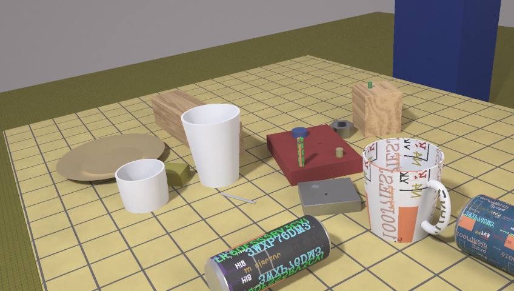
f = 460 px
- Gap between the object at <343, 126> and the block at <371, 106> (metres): 0.012 m
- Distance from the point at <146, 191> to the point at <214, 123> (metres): 0.133 m
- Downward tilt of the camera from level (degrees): 25 degrees
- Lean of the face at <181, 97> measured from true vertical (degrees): 90 degrees
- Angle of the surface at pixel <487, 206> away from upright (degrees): 76 degrees
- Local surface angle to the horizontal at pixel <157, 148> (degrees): 11 degrees
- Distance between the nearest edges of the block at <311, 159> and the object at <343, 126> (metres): 0.006 m
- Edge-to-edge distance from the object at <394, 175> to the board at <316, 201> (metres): 0.016 m
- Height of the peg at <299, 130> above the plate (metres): 0.010 m
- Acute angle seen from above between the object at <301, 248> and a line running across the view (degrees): 32 degrees
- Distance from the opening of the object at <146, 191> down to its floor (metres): 0.051 m
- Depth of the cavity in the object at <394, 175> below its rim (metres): 0.093 m
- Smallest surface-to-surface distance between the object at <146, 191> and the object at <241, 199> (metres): 0.077 m
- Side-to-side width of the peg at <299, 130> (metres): 0.027 m
